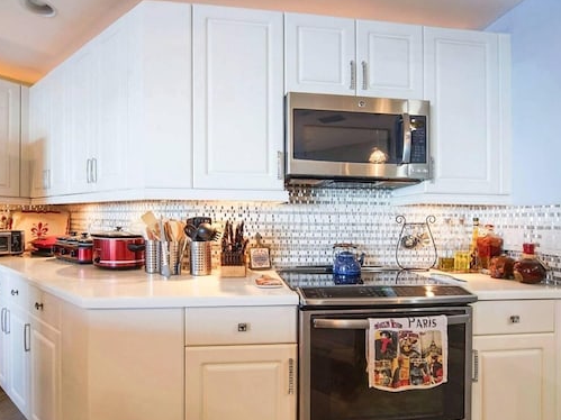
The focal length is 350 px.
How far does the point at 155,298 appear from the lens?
1.34 meters

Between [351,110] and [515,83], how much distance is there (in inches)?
37.3

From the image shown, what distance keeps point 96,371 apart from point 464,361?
1.54 meters

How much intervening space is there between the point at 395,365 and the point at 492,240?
3.52 feet

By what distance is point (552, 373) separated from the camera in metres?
1.67

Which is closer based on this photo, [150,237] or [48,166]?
[150,237]

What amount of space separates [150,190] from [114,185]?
0.30m

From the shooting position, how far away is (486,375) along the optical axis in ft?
5.30

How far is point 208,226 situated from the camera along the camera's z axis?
1.87 metres

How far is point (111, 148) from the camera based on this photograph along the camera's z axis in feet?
5.99

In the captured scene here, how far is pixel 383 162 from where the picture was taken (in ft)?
5.99

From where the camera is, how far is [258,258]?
199 cm

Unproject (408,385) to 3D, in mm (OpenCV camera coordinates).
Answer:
(537, 742, 1502)

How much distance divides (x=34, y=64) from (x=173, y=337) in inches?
94.1

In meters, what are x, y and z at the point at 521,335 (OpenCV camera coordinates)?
(1.09, 0.57, 1.65)

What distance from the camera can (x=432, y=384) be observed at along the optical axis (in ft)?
5.00

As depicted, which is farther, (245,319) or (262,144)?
(262,144)

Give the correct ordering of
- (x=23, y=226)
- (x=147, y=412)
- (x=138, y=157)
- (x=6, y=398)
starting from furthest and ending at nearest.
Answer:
(x=23, y=226), (x=6, y=398), (x=138, y=157), (x=147, y=412)

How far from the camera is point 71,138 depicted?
211cm

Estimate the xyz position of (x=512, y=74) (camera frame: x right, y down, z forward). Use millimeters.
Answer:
(1251, -733, 2020)

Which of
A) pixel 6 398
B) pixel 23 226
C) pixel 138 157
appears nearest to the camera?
pixel 138 157

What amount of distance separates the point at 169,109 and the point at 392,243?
1.51 meters
